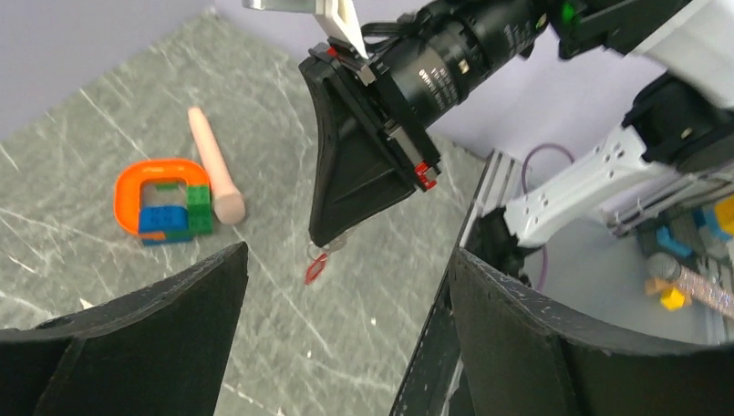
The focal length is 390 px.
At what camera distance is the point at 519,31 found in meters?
0.24

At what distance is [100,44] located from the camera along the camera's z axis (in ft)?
2.20

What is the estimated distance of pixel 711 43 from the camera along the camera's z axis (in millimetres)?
283

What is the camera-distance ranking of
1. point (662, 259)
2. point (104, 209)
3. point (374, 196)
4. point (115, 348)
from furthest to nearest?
point (662, 259)
point (104, 209)
point (374, 196)
point (115, 348)

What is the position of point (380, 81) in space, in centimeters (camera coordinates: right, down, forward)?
(0.7, -6.8, 21.0)

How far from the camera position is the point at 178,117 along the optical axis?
2.286 feet

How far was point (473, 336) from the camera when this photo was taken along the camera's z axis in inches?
4.57

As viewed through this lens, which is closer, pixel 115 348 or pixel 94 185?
pixel 115 348

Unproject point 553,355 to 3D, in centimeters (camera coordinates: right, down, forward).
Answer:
(3.2, 2.5, 6.7)

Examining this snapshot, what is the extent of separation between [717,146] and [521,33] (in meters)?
0.28

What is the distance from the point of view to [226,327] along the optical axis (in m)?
0.13

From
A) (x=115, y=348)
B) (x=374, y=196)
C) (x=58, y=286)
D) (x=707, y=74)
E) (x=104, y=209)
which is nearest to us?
(x=115, y=348)

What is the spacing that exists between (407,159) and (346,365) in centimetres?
40.2

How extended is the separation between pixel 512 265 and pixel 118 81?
746 millimetres

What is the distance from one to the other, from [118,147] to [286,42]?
42.6 centimetres

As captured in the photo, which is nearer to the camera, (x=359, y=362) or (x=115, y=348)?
(x=115, y=348)

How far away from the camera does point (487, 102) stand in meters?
0.79

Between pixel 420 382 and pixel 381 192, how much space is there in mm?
397

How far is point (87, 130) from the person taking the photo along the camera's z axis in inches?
25.05

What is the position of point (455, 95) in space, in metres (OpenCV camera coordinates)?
(0.054, -0.069, 0.241)

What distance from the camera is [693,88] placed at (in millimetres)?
379

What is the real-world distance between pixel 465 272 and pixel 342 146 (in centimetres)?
14.0

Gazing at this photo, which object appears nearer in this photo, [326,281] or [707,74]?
[707,74]
